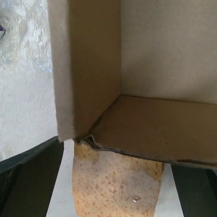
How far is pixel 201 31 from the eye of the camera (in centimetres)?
11.8

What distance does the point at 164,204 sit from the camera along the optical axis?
16.5 cm

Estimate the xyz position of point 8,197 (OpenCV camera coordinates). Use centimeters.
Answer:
(-4.3, 3.9, 8.1)

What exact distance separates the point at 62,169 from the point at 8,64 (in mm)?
119

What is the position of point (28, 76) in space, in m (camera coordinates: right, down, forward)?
(-0.077, -0.031, 0.181)

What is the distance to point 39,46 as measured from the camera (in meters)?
0.169

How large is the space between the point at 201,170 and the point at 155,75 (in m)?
0.077

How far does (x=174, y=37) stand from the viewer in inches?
4.89

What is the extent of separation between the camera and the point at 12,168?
86 millimetres

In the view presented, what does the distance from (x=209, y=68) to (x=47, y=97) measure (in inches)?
5.67

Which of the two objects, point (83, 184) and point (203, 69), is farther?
point (83, 184)

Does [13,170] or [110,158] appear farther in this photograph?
[110,158]

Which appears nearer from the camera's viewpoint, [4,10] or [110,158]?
[110,158]

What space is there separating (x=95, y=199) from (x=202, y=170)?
0.306 ft

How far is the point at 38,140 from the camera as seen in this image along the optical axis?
0.651 feet

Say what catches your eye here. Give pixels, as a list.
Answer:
- orange sponge (118,183)

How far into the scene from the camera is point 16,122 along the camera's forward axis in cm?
20.2

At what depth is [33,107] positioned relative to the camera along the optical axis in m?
0.189
